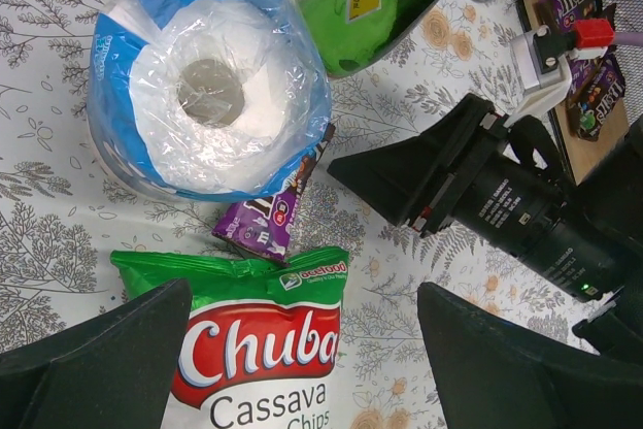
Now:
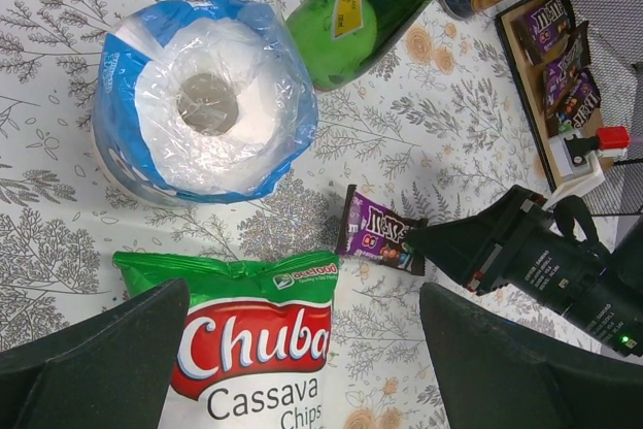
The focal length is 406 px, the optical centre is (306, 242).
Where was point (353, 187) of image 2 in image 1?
hidden
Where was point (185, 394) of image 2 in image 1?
[187, 402]
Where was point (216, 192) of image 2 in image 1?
[220, 191]
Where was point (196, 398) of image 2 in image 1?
[198, 406]
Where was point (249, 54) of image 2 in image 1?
[257, 37]
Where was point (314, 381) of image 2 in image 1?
[322, 386]
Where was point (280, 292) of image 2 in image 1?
[287, 293]
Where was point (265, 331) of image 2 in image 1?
[271, 335]
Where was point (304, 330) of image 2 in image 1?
[312, 333]
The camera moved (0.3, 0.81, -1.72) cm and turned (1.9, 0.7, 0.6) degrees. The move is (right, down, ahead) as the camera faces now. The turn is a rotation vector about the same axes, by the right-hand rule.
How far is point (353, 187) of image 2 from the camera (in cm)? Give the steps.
Same point in image 1: hidden, so can't triangulate
Depth ≈ 36.8 cm
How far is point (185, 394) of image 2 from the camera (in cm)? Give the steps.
Same point in image 1: (187, 402)
Lens distortion: small
Corrected for the turn = (187, 402) rotated by (-1.9, -0.7, -0.6) degrees = (182, 420)
Shift in y = 420 - 394 = 26 px
Pixels from centre = 420 - 242 = 178 px
Depth = (focal length · move down - pixels from centre · move ahead) / shift = (406 · 0.81 - 178 · (-1.72)) / 26 = (328.86 - (-306.16)) / 26 = 635.02 / 26 = 24.4 cm
